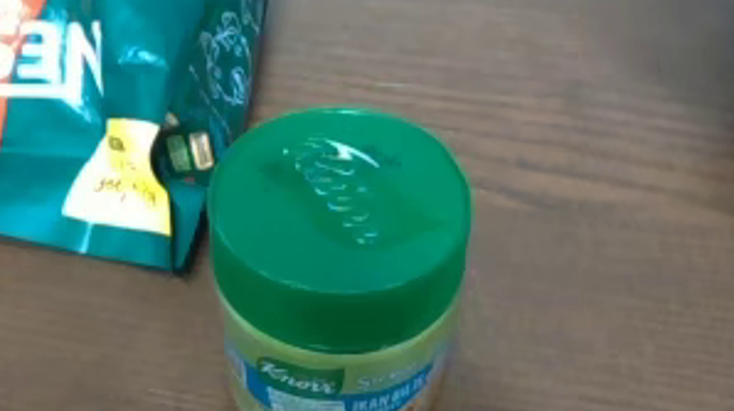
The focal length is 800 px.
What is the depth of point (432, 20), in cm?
39.9
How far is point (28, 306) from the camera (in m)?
0.281
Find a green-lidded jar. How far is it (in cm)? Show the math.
Position in the image: (338, 190)
Edges: (217, 284), (461, 284)
Size in pixels = 461 - 217 = 244 px
Actual size ≈ 5.9 cm
Distance from the camera = focal length * actual size / size in pixels = 800 * 5.9 / 244 = 19.3 cm
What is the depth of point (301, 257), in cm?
18.5
